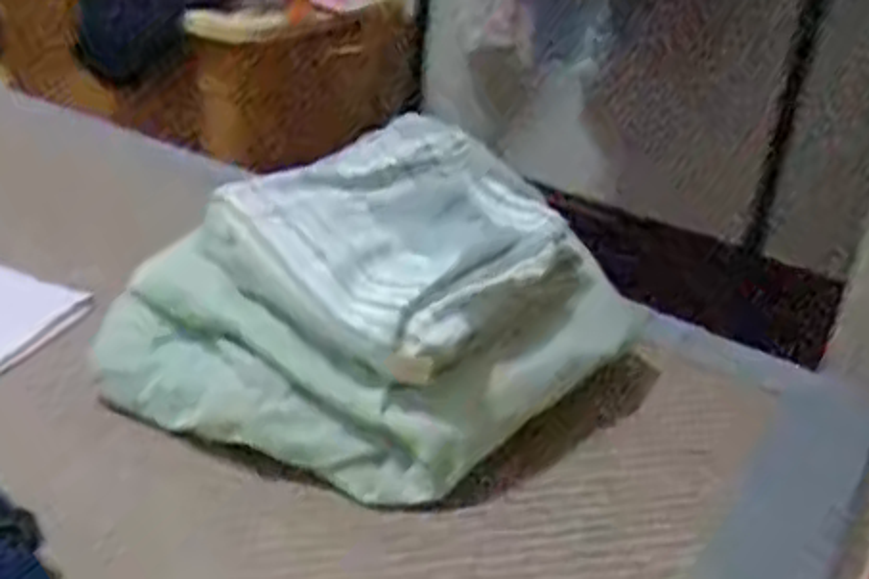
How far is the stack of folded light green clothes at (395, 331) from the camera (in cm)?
59.0
